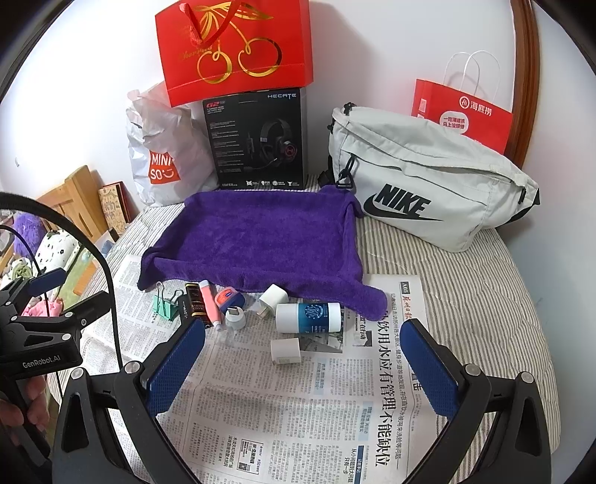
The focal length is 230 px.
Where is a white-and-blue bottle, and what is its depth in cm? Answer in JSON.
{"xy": [309, 317], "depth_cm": 25.1}
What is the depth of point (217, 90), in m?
0.353
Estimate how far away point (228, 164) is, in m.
0.483
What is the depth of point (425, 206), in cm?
32.9
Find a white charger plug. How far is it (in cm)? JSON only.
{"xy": [272, 298], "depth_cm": 28.1}
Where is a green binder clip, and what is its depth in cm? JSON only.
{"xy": [164, 305], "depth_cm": 28.2}
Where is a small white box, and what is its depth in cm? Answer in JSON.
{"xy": [286, 351], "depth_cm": 23.0}
